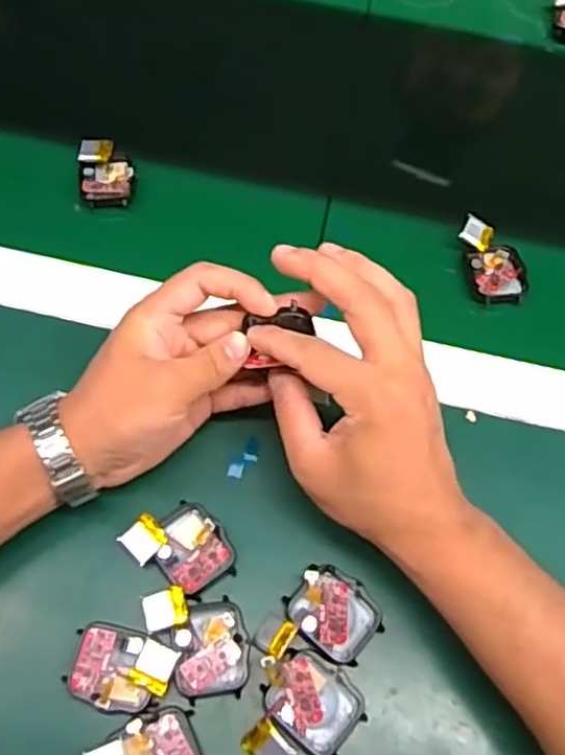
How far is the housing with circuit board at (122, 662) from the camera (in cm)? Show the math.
Edge pixels: (75, 657), (167, 689)
Real size: about 4.9 cm
Size in pixels = sqrt((167 - 75)^2 + (689 - 657)^2) = 97 px
Focal length: about 710 px
Depth = focal length * real size / size in pixels = 710 * 4.9 / 97 = 35.9 cm
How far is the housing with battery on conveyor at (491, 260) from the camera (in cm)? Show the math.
Edge pixels: (471, 212), (491, 304)
Real size: about 6.3 cm
Size in pixels = sqrt((491 - 471)^2 + (304 - 212)^2) = 94 px
Depth = focal length * real size / size in pixels = 710 * 6.3 / 94 = 47.6 cm
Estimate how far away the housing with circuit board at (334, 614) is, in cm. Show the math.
Edge pixels: (306, 568), (381, 630)
Real size: about 5.1 cm
Size in pixels = sqrt((381 - 306)^2 + (630 - 568)^2) = 97 px
Depth = focal length * real size / size in pixels = 710 * 5.1 / 97 = 37.3 cm
